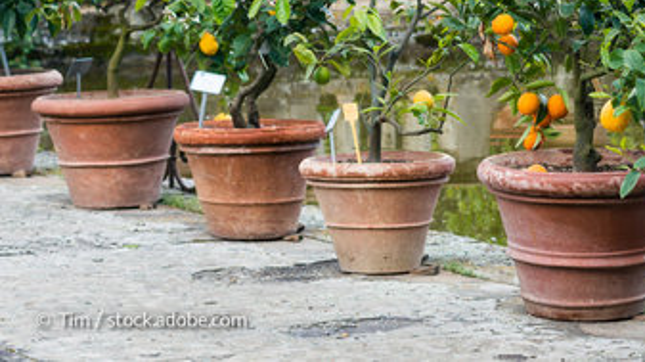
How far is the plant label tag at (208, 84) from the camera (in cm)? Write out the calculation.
Edge pixels: (191, 79), (224, 85)
Real size: about 14.6 cm
Apparent size = sqrt((224 - 191)^2 + (85 - 79)^2) = 34 px
Focal length: about 1530 px
Depth = focal length * real size / apparent size = 1530 * 14.6 / 34 = 657.0 cm
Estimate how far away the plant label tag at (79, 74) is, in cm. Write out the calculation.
Edge pixels: (91, 56), (76, 94)
Real size: about 20.2 cm
Apparent size = sqrt((91 - 76)^2 + (94 - 56)^2) = 41 px
Depth = focal length * real size / apparent size = 1530 * 20.2 / 41 = 753.8 cm
